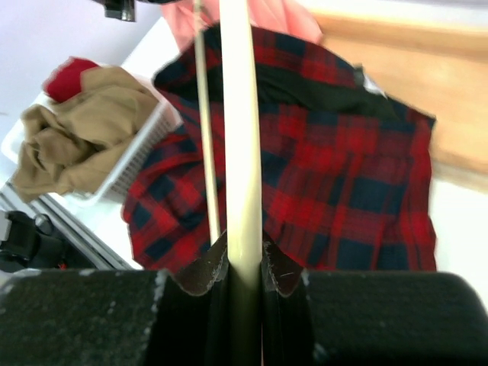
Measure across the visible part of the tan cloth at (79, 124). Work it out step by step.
Real span ≈ 28.9 cm
Opposite edges: (25, 200), (120, 68)
Apparent span = √((120 − 25)² + (200 − 68)²) = 163 px
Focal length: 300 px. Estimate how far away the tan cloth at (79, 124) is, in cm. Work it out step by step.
Distance from the camera = focal length × real span ÷ apparent span = 300 × 28.9 ÷ 163 = 53.2 cm
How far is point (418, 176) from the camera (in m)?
0.39
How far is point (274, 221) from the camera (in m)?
0.42
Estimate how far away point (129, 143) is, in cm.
49.3
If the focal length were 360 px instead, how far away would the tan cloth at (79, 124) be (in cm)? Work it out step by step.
Distance from the camera = focal length × real span ÷ apparent span = 360 × 28.9 ÷ 163 = 63.8 cm
